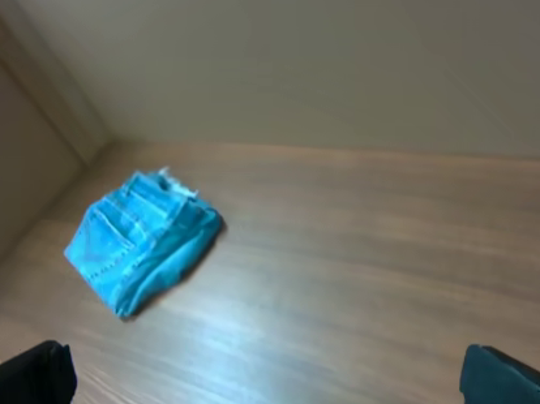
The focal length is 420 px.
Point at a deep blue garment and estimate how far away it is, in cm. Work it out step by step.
Position in the image: (148, 230)
Endpoints: (92, 286), (188, 190)
Span in pixels = √((188 − 92)² + (286 − 190)²) = 136 px
Actual span ≈ 22.4 cm
Distance = focal length × actual span ÷ span in pixels = 420 × 22.4 ÷ 136 = 69.2 cm
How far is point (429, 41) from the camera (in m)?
0.525
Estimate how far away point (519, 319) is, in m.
0.473
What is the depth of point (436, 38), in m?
0.519
